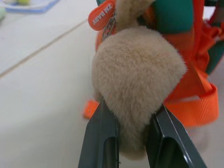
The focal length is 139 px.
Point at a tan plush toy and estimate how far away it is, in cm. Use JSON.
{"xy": [136, 84], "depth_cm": 6.3}
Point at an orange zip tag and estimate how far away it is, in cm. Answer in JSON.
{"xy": [101, 16], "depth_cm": 10.1}
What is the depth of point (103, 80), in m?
0.068
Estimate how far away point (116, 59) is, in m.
0.068
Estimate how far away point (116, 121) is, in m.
0.062
